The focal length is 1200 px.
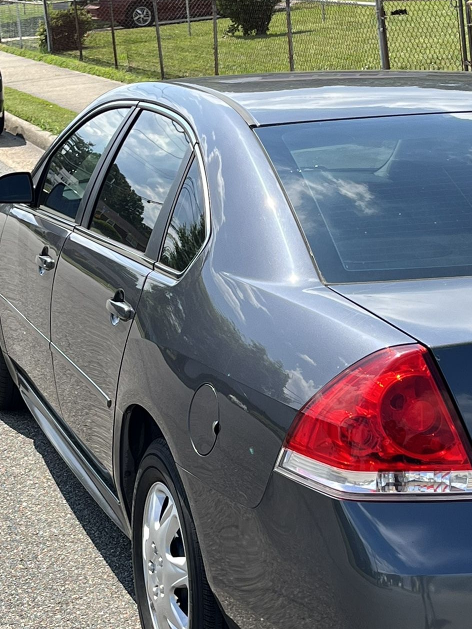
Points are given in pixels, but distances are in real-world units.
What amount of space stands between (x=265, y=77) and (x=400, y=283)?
1.64m

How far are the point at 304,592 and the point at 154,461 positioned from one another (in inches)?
31.2

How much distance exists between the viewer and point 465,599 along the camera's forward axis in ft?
7.43

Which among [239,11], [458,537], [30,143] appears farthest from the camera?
[239,11]

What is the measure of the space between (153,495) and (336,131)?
3.68 ft

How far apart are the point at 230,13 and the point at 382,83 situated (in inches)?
835

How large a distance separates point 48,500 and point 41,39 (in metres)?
22.8

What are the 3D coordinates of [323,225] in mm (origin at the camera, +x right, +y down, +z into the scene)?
(214, -216, 2914)

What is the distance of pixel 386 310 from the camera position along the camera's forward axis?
2.52 meters

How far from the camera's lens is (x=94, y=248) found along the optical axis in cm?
388

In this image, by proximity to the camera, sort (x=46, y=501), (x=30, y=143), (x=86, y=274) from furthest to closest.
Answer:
(x=30, y=143) → (x=46, y=501) → (x=86, y=274)

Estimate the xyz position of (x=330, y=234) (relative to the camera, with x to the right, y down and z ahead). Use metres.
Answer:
(0.23, -0.19, 2.89)

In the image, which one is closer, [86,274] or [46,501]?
[86,274]

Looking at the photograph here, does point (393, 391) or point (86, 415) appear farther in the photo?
point (86, 415)

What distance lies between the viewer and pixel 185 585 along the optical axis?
308cm

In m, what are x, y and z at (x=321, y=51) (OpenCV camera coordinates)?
(1.23, -3.80, 17.27)

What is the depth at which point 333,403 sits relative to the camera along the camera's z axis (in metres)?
2.40

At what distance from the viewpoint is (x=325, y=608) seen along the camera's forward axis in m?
2.43

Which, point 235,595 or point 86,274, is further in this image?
point 86,274

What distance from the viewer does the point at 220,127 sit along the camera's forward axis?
3.34m

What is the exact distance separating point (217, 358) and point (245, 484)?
322mm

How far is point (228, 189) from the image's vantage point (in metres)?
3.11

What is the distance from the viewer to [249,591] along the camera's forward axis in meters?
2.68
